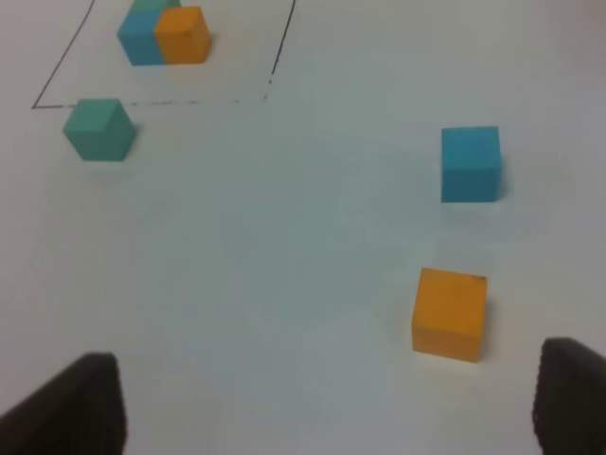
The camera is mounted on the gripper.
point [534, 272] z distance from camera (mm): 391
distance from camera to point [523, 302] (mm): 380
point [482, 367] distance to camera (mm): 358
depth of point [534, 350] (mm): 359
